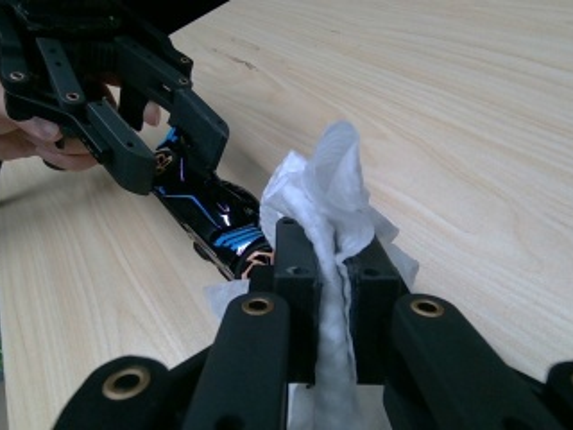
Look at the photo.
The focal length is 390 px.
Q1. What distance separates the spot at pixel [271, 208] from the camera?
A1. 4.2 inches.

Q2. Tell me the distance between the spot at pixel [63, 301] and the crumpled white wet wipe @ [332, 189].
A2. 8.2 inches.

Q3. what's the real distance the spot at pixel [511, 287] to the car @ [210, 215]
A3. 5.3 inches.

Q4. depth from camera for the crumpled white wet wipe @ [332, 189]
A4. 3.8 inches.

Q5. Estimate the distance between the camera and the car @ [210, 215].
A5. 7.3 inches.

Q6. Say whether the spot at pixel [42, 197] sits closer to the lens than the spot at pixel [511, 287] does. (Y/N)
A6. N.

